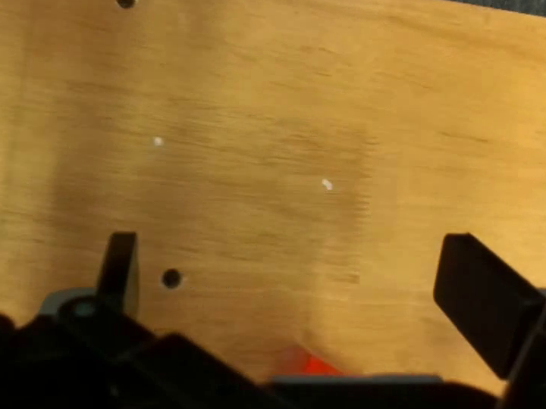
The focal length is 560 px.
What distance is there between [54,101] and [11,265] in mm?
80

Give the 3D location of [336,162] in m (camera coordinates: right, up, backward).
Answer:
(0.030, 0.021, -0.282)

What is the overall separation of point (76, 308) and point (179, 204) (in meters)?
0.155

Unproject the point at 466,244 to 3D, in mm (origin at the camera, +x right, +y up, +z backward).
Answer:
(50, -11, -156)

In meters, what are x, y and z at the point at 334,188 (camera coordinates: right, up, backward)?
(0.029, 0.008, -0.280)

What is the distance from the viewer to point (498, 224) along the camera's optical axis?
0.298 m

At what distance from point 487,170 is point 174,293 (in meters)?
0.169

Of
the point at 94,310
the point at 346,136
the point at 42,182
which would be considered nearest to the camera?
the point at 94,310

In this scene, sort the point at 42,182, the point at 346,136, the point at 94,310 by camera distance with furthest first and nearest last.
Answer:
1. the point at 346,136
2. the point at 42,182
3. the point at 94,310

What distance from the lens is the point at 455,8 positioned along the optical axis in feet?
0.992

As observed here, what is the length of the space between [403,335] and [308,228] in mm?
70

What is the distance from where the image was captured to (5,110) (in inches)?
9.68

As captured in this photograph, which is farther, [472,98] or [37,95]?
[472,98]

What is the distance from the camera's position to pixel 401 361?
0.281 m

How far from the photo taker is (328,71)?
0.284 meters

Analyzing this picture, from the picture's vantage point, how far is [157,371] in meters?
0.086

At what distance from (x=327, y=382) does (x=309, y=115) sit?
19.7cm

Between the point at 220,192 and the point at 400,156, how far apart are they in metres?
0.093

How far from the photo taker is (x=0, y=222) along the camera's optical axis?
243mm

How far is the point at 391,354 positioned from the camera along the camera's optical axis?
28.0cm

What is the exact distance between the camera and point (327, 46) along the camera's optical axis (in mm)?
285

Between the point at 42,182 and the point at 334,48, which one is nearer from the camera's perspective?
the point at 42,182
